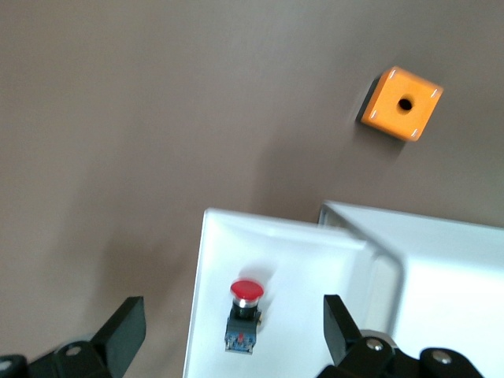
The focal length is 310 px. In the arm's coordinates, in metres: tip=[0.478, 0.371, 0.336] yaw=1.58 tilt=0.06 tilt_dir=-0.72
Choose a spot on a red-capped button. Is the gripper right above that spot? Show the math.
Red-capped button: at (244, 289)
Spot straight below the gripper: (249, 218)
Gap right in the image ≈ -0.006 m
Gap up in the image ≈ -0.080 m
Image right, in the arm's axes = (cos(yaw), sin(yaw)) = (cos(1.58), sin(1.58)) = (-0.009, 1.000)
Image up, in the arm's axes = (-sin(yaw), cos(yaw)) = (-1.000, -0.009)
Move = gap right · image right + gap up · image up = -0.006 · (-0.009, 1.000) + (-0.080) · (-1.000, -0.009) = (0.080, -0.005) m
Goal = tip + move = (0.478, 0.371) + (0.080, -0.005) = (0.558, 0.366) m
Distance to move = √(0.080² + (-0.005)²) = 0.080 m
Lined up (within 0.02 m)? 0.080 ≥ 0.02, so no
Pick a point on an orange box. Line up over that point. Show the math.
Orange box: at (403, 101)
Spot straight below the gripper: (249, 218)
Gap right in the image ≈ 0.212 m
Gap up in the image ≈ 0.136 m
Image right, in the arm's axes = (cos(yaw), sin(yaw)) = (cos(1.58), sin(1.58)) = (-0.009, 1.000)
Image up, in the arm's axes = (-sin(yaw), cos(yaw)) = (-1.000, -0.009)
Move = gap right · image right + gap up · image up = 0.212 · (-0.009, 1.000) + 0.136 · (-1.000, -0.009) = (-0.138, 0.211) m
Goal = tip + move = (0.478, 0.371) + (-0.138, 0.211) = (0.340, 0.582) m
Distance to move = √((-0.138)² + 0.211²) = 0.252 m
Lined up before the move (within 0.02 m)? 0.252 ≥ 0.02, so no
